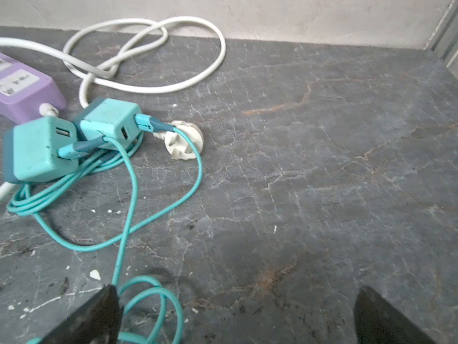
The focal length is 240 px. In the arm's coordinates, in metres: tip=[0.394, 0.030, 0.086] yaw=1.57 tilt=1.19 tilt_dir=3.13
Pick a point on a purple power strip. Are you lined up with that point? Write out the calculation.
Purple power strip: at (0, 79)
Spot straight below the gripper: (233, 329)
Offset right in the picture: about -0.247 m
Offset up in the picture: about 0.204 m
Picture right, in the arm's axes = (cos(yaw), sin(yaw)) = (cos(1.57), sin(1.57)) = (0.001, 1.000)
Picture up, in the arm's axes = (-sin(yaw), cos(yaw)) = (-1.000, 0.001)
Move = offset right * picture right + offset up * picture up = -0.247 * (0.001, 1.000) + 0.204 * (-1.000, 0.001) = (-0.204, -0.247) m
Target = tip + move = (0.394, 0.030) + (-0.204, -0.247) = (0.190, -0.217) m
Length of the move = sqrt((-0.204)^2 + (-0.247)^2) = 0.320 m
Lined up (within 0.02 m)? 0.320 >= 0.02, so no
